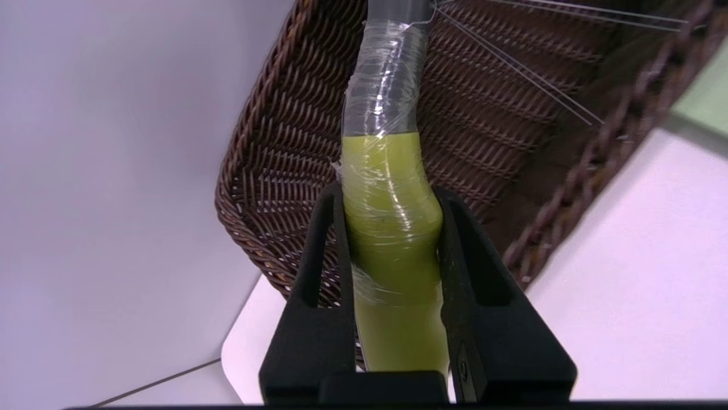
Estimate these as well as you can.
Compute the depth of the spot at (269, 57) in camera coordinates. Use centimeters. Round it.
It's 23 cm away.
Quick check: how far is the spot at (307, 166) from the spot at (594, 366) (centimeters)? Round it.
Around 24 cm.
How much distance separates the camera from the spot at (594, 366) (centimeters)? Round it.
23 cm from the camera.
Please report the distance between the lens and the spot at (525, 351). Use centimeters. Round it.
About 7 cm from the camera.
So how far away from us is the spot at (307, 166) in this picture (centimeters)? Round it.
I'd estimate 29 cm.
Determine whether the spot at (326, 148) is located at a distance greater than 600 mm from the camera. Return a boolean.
False
